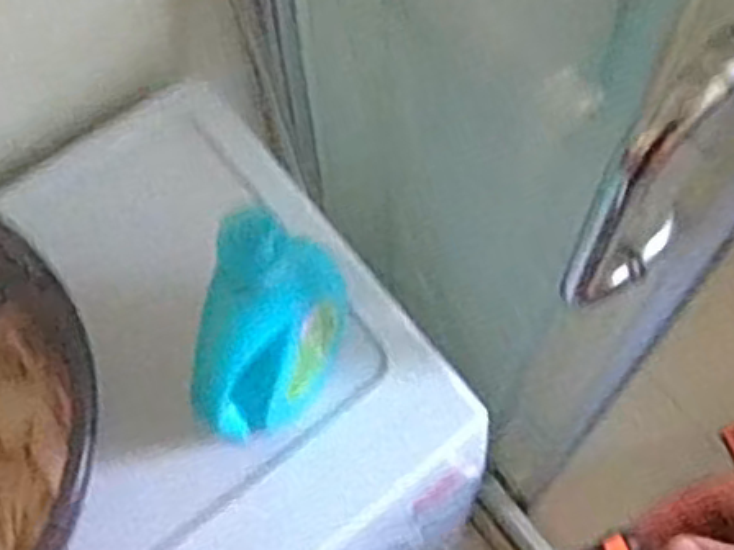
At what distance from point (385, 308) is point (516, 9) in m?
0.401

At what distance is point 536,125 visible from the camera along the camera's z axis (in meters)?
1.082

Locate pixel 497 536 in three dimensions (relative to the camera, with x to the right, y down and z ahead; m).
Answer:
(0.195, 0.392, 1.500)

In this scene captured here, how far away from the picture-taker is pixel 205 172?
2.892ft

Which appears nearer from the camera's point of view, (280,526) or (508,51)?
(280,526)

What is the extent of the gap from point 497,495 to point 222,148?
809mm

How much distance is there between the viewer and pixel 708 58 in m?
0.478

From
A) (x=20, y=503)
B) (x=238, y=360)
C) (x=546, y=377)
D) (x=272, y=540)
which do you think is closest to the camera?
(x=238, y=360)

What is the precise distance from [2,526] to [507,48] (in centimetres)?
67.2

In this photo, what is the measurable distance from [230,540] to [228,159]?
322 mm

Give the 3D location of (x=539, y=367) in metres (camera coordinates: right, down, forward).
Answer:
(0.228, 0.122, 1.319)

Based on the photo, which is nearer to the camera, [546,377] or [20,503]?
[20,503]

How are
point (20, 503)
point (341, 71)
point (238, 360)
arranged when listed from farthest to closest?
point (341, 71) → point (20, 503) → point (238, 360)

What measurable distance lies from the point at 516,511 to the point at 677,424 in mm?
364

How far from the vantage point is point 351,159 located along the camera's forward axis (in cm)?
114.6

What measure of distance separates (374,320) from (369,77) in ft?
1.110

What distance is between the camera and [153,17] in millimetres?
863

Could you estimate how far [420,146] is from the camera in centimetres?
111.8

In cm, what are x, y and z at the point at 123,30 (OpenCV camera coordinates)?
(-20.6, -20.7, 85.5)

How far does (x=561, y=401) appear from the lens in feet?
4.345

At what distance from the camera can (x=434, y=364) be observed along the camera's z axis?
0.798m

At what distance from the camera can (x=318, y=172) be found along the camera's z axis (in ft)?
3.860

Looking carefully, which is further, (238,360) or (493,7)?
(493,7)
